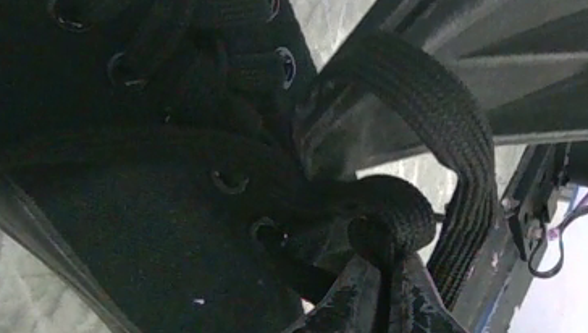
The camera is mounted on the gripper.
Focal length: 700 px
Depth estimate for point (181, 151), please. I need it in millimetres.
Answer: 155 mm
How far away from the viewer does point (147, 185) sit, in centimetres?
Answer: 16.2 cm
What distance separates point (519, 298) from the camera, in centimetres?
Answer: 53.1 cm
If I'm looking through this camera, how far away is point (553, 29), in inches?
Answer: 5.5 in
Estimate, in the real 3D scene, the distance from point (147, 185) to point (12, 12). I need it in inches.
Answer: 1.8 in
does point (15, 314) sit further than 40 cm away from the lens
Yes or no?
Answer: No
